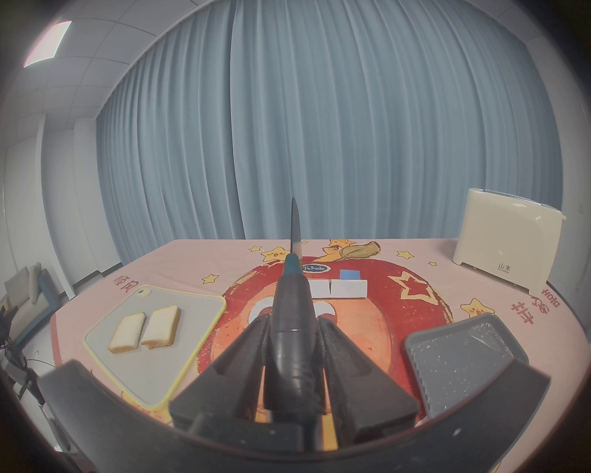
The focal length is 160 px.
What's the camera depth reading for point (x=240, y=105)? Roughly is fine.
777 millimeters
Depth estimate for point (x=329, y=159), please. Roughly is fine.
812 millimeters
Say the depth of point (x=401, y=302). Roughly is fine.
198 millimeters
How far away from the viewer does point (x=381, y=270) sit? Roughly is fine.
282 millimeters
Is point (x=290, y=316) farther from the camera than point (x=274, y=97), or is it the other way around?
point (x=274, y=97)
